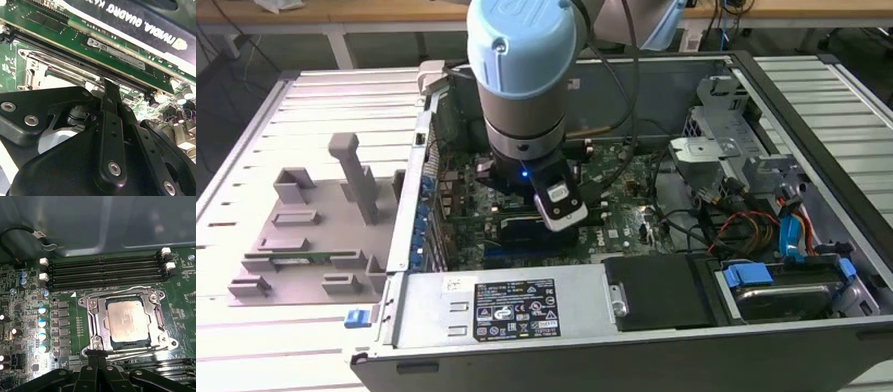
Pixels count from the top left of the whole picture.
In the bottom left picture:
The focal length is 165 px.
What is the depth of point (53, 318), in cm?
18.9
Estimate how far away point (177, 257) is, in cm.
21.5
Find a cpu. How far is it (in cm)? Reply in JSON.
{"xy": [128, 319], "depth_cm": 18.0}
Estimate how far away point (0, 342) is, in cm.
18.0
